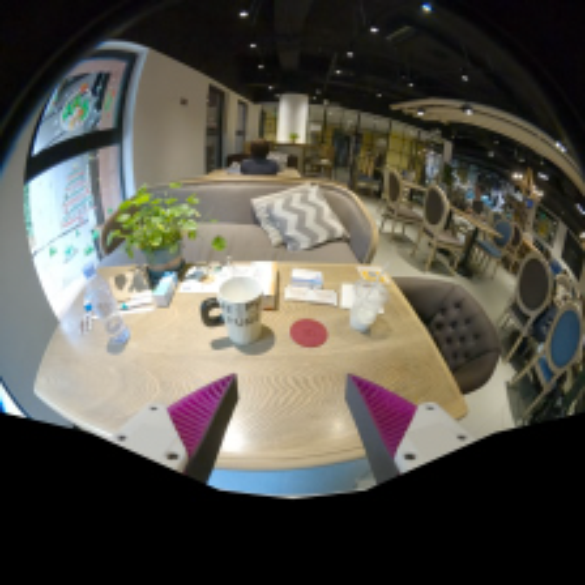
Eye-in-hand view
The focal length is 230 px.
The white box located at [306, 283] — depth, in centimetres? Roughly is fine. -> 69 centimetres from the camera.
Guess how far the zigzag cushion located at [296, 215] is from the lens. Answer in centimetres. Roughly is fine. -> Around 135 centimetres.
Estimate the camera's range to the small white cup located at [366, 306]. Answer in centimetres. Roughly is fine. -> About 52 centimetres from the camera.
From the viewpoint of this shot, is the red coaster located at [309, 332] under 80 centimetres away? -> yes
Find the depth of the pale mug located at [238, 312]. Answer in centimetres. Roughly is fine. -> Somewhere near 42 centimetres.
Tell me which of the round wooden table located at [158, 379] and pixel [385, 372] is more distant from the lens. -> I think pixel [385, 372].
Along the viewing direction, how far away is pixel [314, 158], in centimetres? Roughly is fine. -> Close to 511 centimetres.
